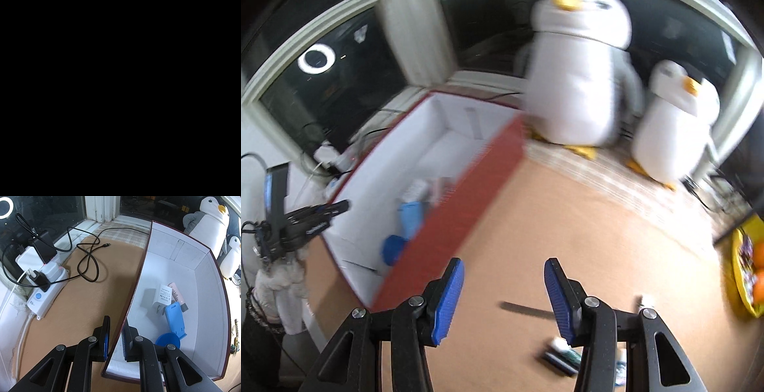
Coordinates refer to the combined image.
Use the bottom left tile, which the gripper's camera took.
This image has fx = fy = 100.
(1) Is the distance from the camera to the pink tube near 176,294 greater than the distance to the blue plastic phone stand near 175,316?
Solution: yes
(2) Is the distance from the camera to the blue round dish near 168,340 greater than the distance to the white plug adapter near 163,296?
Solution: no
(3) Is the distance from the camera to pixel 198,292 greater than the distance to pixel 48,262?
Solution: yes
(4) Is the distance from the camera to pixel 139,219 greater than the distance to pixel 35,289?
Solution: yes
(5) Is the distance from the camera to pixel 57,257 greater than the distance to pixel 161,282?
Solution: no
